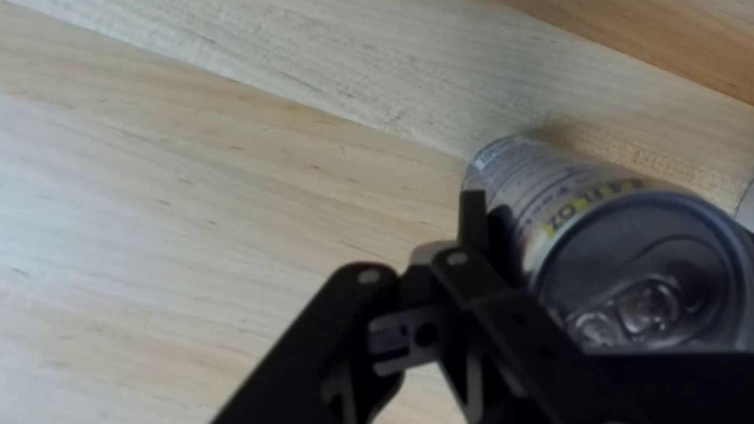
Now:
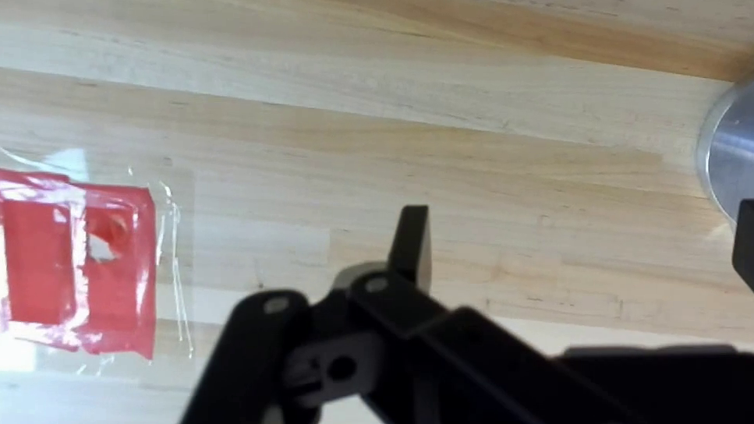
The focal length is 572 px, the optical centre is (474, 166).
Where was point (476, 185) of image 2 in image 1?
[317, 225]
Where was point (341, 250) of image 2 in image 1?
[1, 313]
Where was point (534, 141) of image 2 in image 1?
[445, 161]
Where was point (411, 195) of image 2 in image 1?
[180, 221]
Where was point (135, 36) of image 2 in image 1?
out of view
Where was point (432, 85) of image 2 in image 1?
[265, 9]
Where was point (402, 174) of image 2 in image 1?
[170, 177]
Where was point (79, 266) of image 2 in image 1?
out of view
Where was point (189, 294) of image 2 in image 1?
out of view
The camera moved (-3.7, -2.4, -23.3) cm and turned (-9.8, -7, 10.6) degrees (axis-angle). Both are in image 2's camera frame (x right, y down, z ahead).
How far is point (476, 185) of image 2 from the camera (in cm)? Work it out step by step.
Same point in image 1: (317, 225)
Lens distortion: small
With the camera's turn undone = (317, 225) rotated by (9.8, 7, -10.6) degrees = (395, 148)
Parallax in x = 395 − 476 = -81 px
Pixels from centre = 395 − 474 = -79 px
Depth = (focal length × move right − pixels from centre × move ahead) ÷ parallax = (572 × (-3.7) − (-79) × (-23.3)) ÷ (-81) = (-2116.4 − 1840.7) ÷ (-81) = -3957.1 ÷ (-81) = 48.9 cm
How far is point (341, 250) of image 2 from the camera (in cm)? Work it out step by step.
Same point in image 1: (1, 313)
Lens distortion: small
With the camera's turn undone = (1, 313) rotated by (9.8, 7, -10.6) degrees = (144, 273)
Parallax in x = 144 − 341 = -197 px
Pixels from centre = 144 − 474 = -330 px
Depth = (focal length × move right − pixels from centre × move ahead) ÷ parallax = (572 × (-3.7) − (-330) × (-23.3)) ÷ (-197) = (-2116.4 − 7689) ÷ (-197) = -9805.4 ÷ (-197) = 49.8 cm
